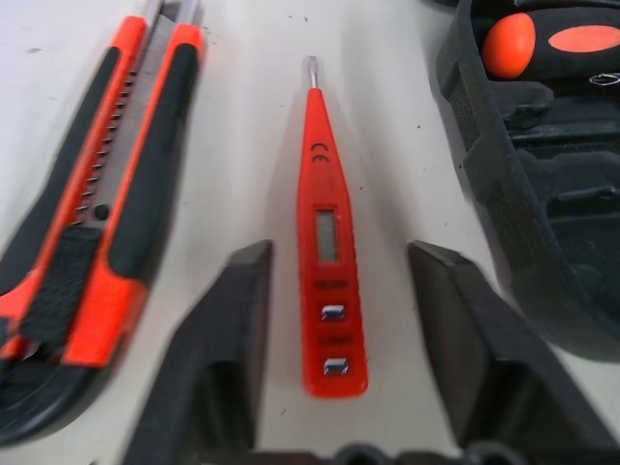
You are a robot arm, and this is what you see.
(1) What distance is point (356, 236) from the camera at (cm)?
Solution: 12.5 cm.
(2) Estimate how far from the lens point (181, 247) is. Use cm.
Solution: 11.7 cm.
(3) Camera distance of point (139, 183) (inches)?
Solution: 4.4 in.
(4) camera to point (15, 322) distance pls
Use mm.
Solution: 93 mm.
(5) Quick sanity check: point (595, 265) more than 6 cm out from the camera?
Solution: Yes.
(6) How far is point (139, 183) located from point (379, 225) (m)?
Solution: 0.075 m.
